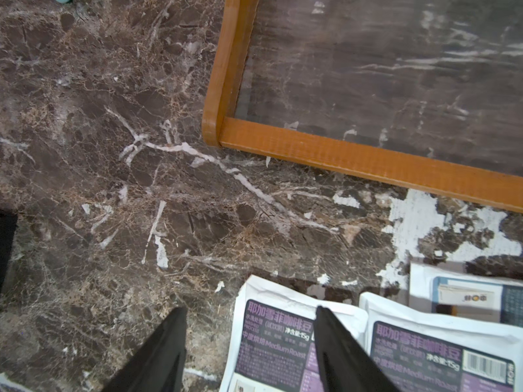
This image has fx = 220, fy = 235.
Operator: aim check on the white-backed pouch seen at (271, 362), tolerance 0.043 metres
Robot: no
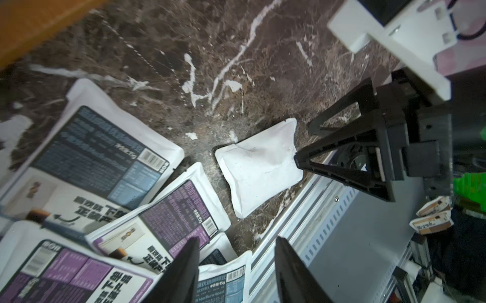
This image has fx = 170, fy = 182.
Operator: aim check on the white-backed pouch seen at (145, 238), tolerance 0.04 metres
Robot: no
